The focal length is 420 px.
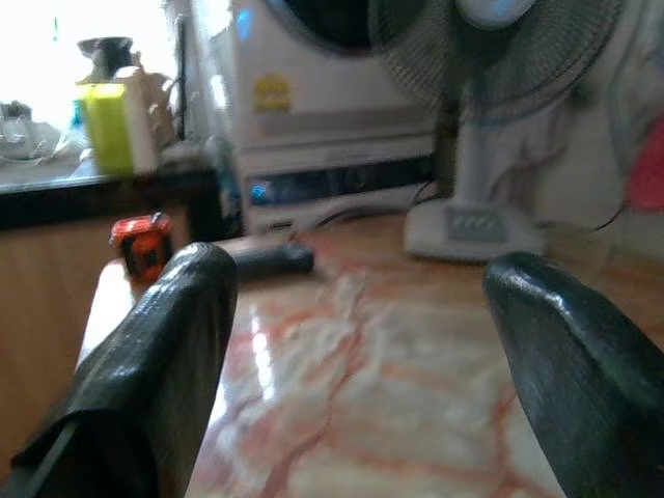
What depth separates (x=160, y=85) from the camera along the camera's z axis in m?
1.080

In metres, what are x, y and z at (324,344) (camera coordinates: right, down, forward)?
(-0.015, 0.113, 0.494)

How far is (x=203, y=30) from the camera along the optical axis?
4.066 ft

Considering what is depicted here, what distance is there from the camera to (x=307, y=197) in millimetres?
1076

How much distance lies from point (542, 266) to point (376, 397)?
0.348 meters

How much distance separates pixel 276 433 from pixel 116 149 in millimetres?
943

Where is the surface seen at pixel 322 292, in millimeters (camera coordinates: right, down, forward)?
(-22, 65, 620)

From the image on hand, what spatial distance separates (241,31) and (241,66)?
0.229ft

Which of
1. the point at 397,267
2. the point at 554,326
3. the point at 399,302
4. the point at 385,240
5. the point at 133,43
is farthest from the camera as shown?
the point at 133,43

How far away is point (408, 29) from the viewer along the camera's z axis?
0.656 meters

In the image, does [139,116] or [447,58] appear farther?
[139,116]

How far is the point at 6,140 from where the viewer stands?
1289mm

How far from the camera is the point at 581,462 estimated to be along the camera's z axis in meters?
0.068

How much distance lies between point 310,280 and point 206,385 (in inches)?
22.71

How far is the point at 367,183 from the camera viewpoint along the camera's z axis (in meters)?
1.128

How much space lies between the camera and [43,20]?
4.188 feet

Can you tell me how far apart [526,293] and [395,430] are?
0.321m

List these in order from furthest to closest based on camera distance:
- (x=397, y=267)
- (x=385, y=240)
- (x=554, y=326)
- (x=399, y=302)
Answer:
(x=385, y=240) → (x=397, y=267) → (x=399, y=302) → (x=554, y=326)

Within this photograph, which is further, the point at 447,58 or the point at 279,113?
the point at 279,113

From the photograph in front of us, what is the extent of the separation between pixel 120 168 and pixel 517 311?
117.2 centimetres

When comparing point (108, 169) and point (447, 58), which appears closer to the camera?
point (447, 58)

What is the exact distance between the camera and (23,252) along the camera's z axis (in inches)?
38.29

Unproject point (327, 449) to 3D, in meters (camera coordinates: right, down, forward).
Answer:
(-0.008, 0.168, 0.350)
